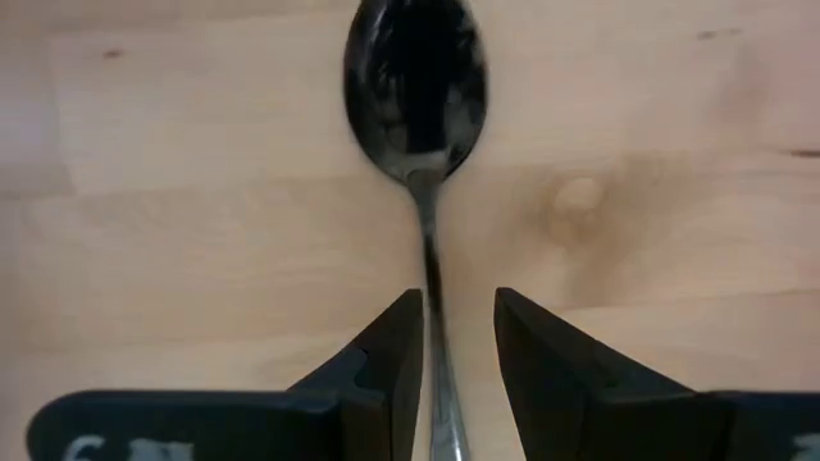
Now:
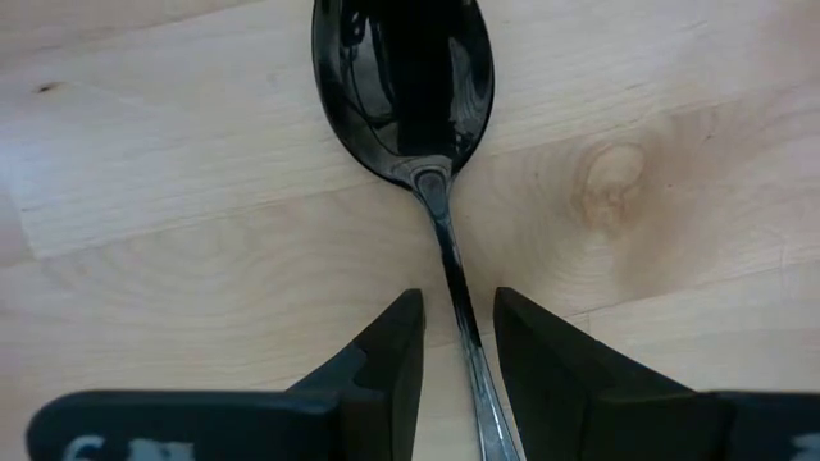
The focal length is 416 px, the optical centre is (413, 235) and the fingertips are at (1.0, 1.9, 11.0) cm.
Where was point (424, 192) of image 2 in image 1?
[415, 189]
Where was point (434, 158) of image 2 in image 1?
[428, 161]
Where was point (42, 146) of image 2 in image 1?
[97, 104]
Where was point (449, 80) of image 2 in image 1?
[445, 102]
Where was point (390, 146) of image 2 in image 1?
[393, 148]
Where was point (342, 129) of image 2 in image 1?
[359, 127]
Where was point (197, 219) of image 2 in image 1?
[221, 184]
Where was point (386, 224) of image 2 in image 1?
[379, 211]
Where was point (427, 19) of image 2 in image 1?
[438, 56]
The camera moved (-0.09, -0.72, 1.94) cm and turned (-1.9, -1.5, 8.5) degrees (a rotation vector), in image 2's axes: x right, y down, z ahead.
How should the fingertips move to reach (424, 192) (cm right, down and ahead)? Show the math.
In image 1: (415, 189)
Lens distortion: small
Corrected for the turn = (415, 189) rotated by (1.9, 1.5, -8.5) degrees = (418, 174)
Disparity in y = 174 - 192 = -18 px
Pixels from centre = 174 - 235 = -61 px
Depth = (focal length * move down - pixels from centre * move ahead) / disparity = (416 * (-0.72) - (-61) * 1.94) / (-18) = (-299.52 - (-118.34)) / (-18) = -181.18 / (-18) = 10.1 cm
Right of the camera = (x - centre x) * depth / focal length = (424 - 413) * 10.1 / 416 = 0.3 cm
Down from the camera = (y - centre y) * depth / focal length = (192 - 235) * 10.1 / 416 = -1.0 cm
Offset = (right, down, depth) - fingertips = (0.3, -1.0, 10.1) - (1.0, 1.9, 11.0) = (-0.7, -2.9, -0.9) cm
Between the fingers? no
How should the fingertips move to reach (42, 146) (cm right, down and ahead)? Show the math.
In image 1: (97, 104)
Lens distortion: small
Corrected for the turn = (97, 104) rotated by (1.9, 1.5, -8.5) degrees = (94, 139)
Disparity in x = 94 - 42 = 52 px
Pixels from centre = 94 - 413 = -319 px
Depth = (focal length * move right - pixels from centre * move ahead) / disparity = (416 * (-0.09) - (-319) * 1.94) / 52 = (-37.44 - (-618.86)) / 52 = 581.42 / 52 = 11.2 cm
Right of the camera = (x - centre x) * depth / focal length = (42 - 413) * 11.2 / 416 = -10.0 cm
Down from the camera = (y - centre y) * depth / focal length = (146 - 235) * 11.2 / 416 = -2.4 cm
Offset = (right, down, depth) - fingertips = (-10.0, -2.4, 11.2) - (1.0, 1.9, 11.0) = (-11.0, -4.3, 0.2) cm
Between the fingers? no
